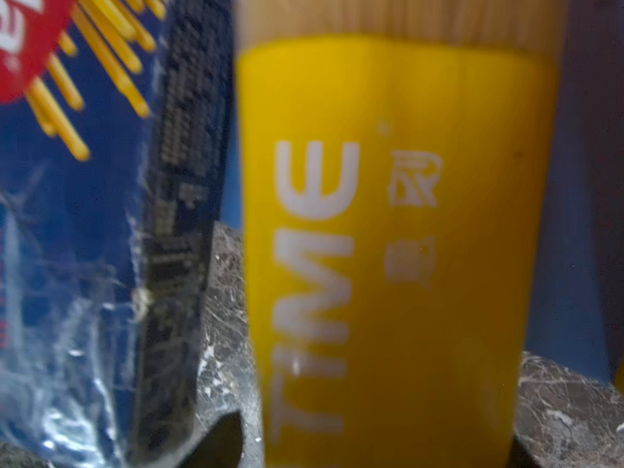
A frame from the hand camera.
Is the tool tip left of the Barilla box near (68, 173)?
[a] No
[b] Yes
[a]

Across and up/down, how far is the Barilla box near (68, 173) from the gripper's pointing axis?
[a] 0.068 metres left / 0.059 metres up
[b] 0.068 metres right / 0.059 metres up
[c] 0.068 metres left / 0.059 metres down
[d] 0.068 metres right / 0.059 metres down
[a]

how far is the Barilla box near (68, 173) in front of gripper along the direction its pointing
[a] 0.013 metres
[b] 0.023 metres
[b]

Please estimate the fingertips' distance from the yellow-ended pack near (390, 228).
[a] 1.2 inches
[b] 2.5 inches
[b]

